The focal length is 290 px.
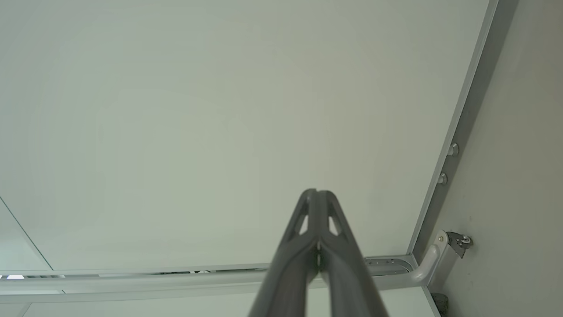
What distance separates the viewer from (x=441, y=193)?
2.725 feet

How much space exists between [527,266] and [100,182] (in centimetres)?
97.4

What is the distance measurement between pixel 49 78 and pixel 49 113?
81 millimetres

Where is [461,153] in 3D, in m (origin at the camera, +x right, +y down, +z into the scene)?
(0.492, -0.014, 0.738)

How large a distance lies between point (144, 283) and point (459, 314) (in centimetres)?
91.1

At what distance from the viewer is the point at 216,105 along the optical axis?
0.643 m

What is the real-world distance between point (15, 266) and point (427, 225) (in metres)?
1.279

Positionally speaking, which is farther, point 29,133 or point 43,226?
point 43,226

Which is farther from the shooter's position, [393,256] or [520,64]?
[393,256]

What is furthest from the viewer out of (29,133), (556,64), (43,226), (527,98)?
(43,226)

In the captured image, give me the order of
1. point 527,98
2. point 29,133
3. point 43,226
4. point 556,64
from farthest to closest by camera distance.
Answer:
point 43,226 > point 29,133 > point 527,98 > point 556,64

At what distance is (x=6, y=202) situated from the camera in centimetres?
75.2

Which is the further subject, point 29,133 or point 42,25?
point 29,133

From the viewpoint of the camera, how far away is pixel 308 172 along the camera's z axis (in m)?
0.736

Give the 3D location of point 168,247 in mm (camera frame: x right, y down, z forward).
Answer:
(-331, 262, 856)

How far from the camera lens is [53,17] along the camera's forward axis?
1.793ft

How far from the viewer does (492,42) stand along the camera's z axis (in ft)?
2.024

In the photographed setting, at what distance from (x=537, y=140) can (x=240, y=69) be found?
0.600m

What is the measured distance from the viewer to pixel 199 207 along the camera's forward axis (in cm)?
78.1

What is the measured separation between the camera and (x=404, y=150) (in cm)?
70.0

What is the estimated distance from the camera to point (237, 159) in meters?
0.712

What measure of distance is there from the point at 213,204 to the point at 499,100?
28.97 inches

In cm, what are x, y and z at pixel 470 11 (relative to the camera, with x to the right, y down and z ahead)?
(37.1, -29.0, 53.5)
